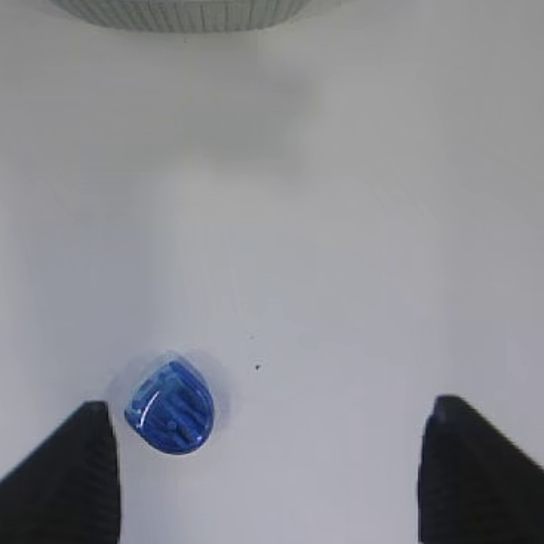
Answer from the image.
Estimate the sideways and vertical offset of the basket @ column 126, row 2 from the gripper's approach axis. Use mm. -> In the gripper's frame, pointing the fingers straight at the basket @ column 126, row 2 calls for a shift of 51 mm to the left and 49 mm up.
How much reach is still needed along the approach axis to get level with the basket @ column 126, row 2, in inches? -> 8.4 in along the approach axis.
